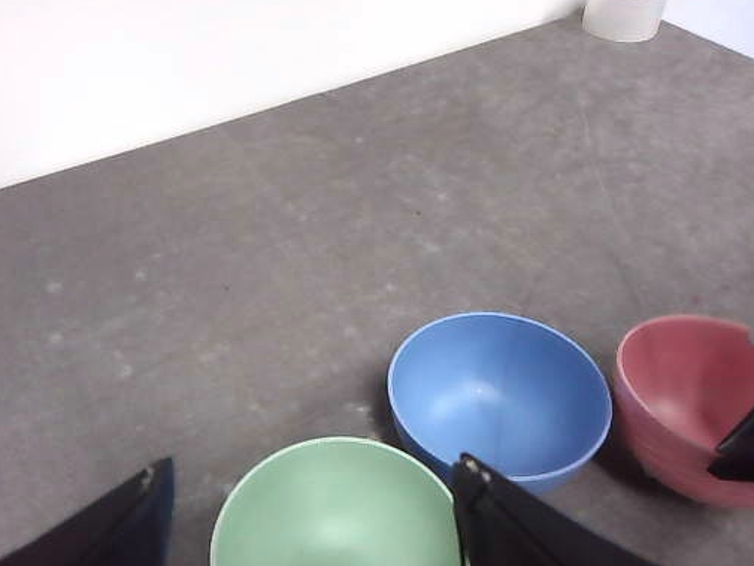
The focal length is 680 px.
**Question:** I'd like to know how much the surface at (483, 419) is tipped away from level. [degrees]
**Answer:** 9 degrees

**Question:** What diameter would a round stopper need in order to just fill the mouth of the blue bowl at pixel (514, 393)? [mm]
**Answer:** 137 millimeters

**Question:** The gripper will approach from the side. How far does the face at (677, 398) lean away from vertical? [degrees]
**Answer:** 43 degrees

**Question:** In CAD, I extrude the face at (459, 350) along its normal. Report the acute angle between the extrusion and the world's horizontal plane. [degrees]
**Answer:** 23 degrees

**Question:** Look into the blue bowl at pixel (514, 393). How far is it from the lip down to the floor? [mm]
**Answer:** 63 millimeters

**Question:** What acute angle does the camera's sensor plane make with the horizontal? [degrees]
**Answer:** 48 degrees

